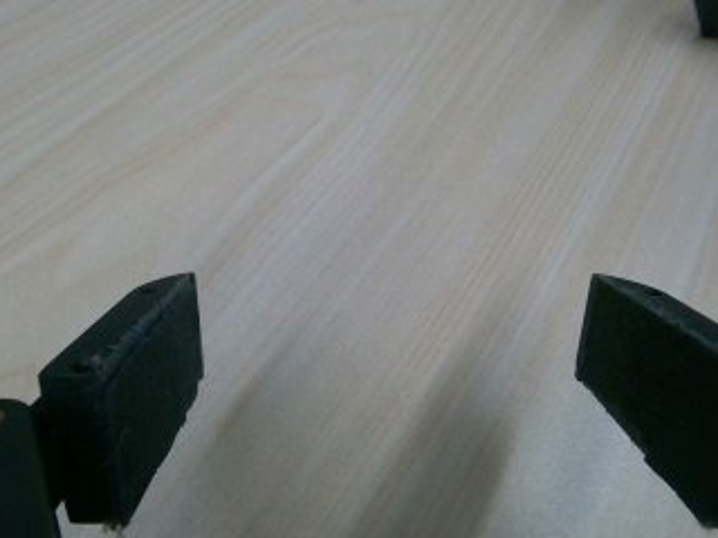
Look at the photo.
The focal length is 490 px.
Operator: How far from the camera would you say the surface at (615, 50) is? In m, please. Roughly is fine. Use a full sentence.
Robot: The depth of the surface at (615, 50) is 0.20 m.
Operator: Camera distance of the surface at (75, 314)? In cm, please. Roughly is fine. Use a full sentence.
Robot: The surface at (75, 314) is at a depth of 13 cm.
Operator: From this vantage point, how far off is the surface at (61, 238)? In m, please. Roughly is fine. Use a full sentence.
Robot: The camera sees the surface at (61, 238) at a depth of 0.14 m.
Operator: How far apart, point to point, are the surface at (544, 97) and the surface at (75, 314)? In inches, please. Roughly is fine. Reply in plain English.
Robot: Straight-line distance, the surface at (544, 97) to the surface at (75, 314): 7 in.
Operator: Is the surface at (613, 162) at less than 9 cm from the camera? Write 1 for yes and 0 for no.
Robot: 0
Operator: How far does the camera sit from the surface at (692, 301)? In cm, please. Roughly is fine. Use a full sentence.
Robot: In this image, the depth of the surface at (692, 301) is roughly 14 cm.
